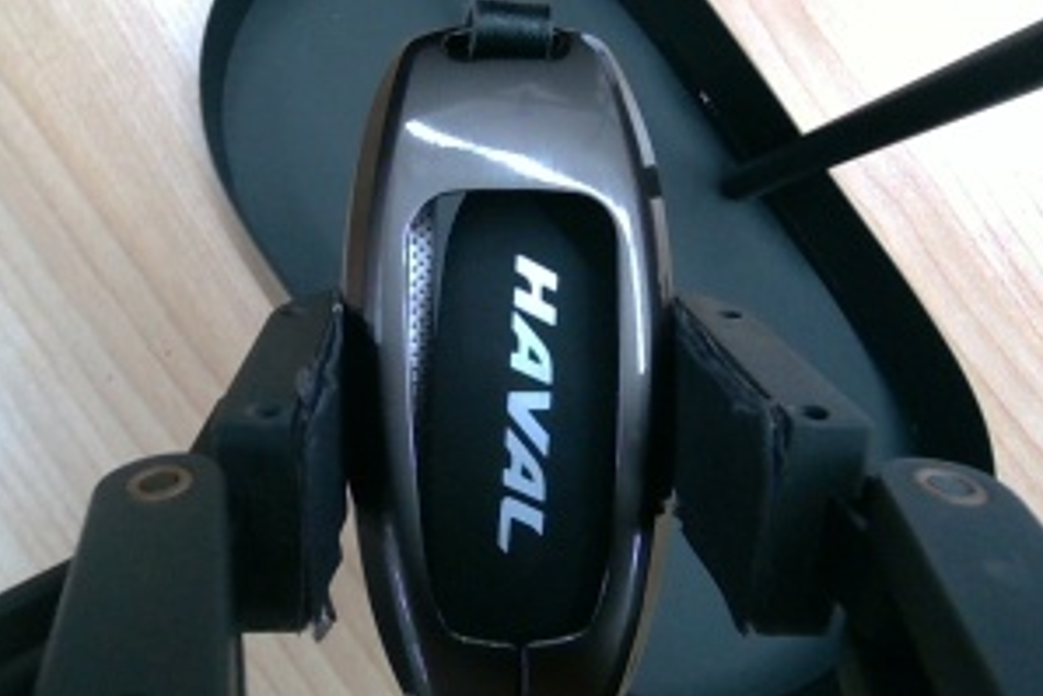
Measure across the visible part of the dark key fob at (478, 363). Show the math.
Real size ≈ 3.4 cm
Endpoints: (355, 363), (656, 363)
Size in the image = 656 − 355 = 301 px
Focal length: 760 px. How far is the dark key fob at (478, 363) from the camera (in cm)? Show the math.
Distance = focal length × real size / size in the image = 760 × 3.4 / 301 = 8.6 cm
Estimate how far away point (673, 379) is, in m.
0.089
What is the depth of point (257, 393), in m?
0.074
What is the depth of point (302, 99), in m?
0.244
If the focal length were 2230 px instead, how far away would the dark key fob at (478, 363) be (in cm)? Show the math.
Distance = focal length × real size / size in the image = 2230 × 3.4 / 301 = 25.2 cm
